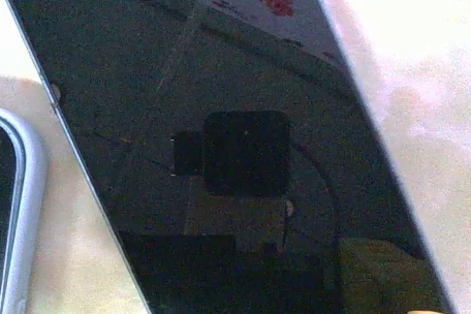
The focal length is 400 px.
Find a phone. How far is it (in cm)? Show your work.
Position in the image: (186, 52)
Edges: (99, 202), (356, 91)
Apparent size = sqrt((356 - 99)**2 + (202 - 91)**2) = 280 px
True size ~ 7.0 cm
Distance = focal length * true size / apparent size = 400 * 7.0 / 280 = 10.0 cm
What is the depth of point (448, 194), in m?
0.11
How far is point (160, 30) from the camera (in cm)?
10.0
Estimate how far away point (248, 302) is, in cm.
10.2
